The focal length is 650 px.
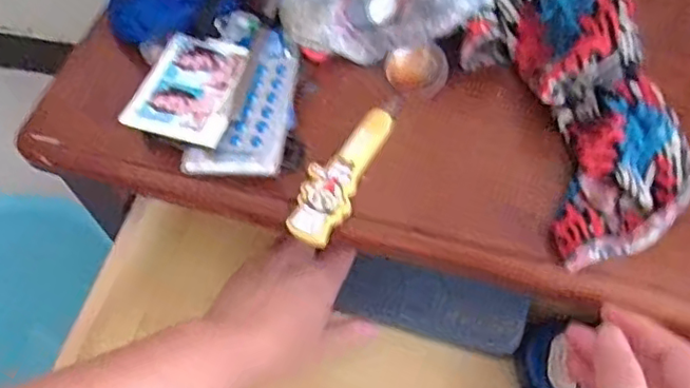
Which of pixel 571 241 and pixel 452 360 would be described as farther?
pixel 452 360

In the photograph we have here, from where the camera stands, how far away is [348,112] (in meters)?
0.425

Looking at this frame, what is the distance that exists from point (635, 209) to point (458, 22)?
150 millimetres

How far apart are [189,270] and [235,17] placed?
214 millimetres

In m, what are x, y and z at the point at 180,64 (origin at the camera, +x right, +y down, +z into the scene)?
(-0.104, -0.082, 0.412)

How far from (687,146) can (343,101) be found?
20.7cm

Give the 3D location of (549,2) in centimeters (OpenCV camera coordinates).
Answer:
(12.2, -11.5, 38.9)

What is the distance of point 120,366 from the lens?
0.337 meters

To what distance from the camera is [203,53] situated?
420mm

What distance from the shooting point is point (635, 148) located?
36.7 cm

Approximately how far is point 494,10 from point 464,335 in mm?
227

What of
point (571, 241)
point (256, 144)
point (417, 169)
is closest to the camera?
point (571, 241)

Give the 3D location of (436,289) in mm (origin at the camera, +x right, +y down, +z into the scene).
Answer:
(67, 70, 477)

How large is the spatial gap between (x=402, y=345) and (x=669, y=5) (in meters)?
0.300

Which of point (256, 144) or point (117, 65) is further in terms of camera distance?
point (117, 65)

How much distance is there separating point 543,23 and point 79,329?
1.178 feet

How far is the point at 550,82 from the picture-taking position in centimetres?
37.2

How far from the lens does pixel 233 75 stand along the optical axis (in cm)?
41.0

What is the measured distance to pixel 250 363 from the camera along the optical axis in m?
0.381

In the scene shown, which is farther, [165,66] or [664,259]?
[165,66]

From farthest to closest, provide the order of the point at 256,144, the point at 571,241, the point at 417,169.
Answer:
the point at 417,169
the point at 256,144
the point at 571,241

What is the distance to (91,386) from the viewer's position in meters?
0.316

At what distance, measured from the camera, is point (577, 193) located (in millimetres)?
366
